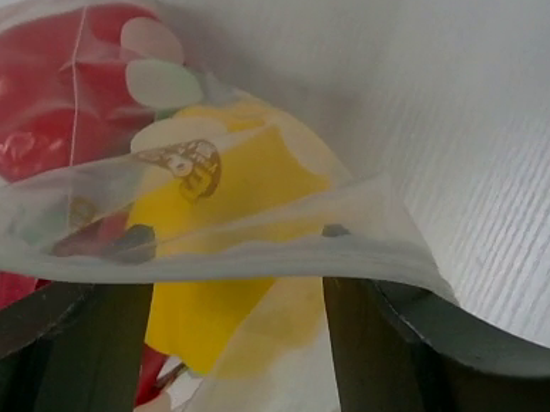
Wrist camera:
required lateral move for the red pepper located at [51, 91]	left
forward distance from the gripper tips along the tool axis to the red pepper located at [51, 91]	90 mm
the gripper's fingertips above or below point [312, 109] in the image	below
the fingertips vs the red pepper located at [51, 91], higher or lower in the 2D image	lower
